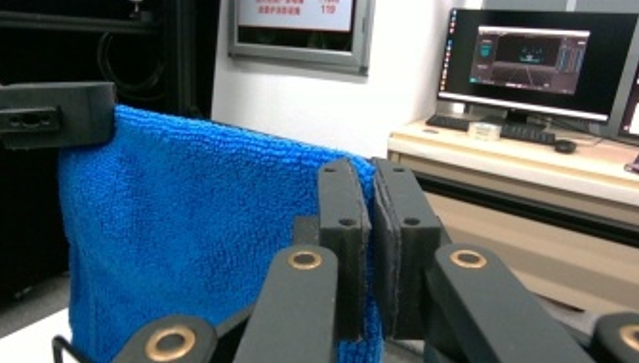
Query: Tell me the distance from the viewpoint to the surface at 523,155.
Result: about 48in
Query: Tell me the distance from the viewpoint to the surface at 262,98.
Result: about 65in
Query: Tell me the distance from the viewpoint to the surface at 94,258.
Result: about 7in
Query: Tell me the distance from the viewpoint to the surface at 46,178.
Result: about 57in
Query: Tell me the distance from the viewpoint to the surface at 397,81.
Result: about 56in
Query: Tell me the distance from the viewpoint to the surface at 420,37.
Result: about 59in
